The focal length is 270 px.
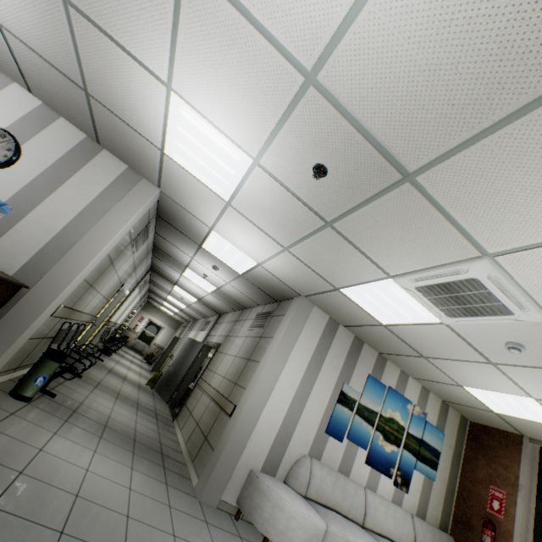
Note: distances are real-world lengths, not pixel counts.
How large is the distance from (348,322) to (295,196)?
288 cm

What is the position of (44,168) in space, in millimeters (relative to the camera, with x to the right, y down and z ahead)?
(-3066, -1393, 3668)

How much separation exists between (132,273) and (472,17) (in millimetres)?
7431

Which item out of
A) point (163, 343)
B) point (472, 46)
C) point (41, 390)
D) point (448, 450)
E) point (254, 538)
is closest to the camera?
point (472, 46)

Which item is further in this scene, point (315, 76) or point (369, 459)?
point (369, 459)

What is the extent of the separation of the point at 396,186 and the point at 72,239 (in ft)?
13.0

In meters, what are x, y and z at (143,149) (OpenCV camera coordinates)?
(-1.66, -1.58, 3.52)

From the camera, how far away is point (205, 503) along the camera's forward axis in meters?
3.63

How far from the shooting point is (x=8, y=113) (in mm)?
3619

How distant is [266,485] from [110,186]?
4.72 metres

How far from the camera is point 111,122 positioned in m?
3.37

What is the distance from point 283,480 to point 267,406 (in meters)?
1.10

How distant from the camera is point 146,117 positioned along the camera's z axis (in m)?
2.96

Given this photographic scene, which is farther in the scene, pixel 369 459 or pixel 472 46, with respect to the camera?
pixel 369 459

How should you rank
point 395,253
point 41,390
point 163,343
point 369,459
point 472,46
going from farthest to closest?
1. point 163,343
2. point 369,459
3. point 41,390
4. point 395,253
5. point 472,46

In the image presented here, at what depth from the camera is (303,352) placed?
473 centimetres

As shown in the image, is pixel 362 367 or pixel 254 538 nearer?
pixel 254 538

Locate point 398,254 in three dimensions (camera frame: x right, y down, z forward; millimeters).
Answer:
(1315, -170, 2797)

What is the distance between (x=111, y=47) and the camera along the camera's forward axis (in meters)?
2.41

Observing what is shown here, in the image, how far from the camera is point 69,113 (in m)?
3.70

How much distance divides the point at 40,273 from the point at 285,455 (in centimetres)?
433

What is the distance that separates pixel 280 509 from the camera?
135 inches

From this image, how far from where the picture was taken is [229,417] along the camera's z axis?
4.39 meters
